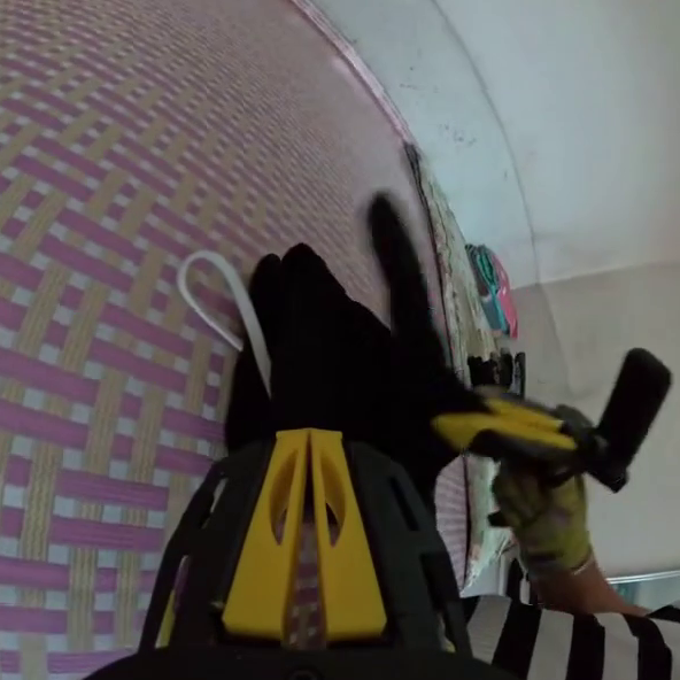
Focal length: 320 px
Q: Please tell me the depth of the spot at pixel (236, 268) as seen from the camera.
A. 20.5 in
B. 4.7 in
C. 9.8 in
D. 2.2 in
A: C. 9.8 in
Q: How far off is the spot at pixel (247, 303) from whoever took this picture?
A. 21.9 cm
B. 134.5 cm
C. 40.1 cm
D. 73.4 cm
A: A. 21.9 cm
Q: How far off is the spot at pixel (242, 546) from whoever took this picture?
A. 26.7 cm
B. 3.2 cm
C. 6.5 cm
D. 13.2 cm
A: C. 6.5 cm
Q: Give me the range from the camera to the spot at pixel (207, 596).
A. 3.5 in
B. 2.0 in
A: B. 2.0 in
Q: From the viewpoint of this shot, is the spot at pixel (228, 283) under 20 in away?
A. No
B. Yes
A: B. Yes
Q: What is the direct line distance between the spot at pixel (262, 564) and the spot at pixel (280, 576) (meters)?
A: 0.005 m
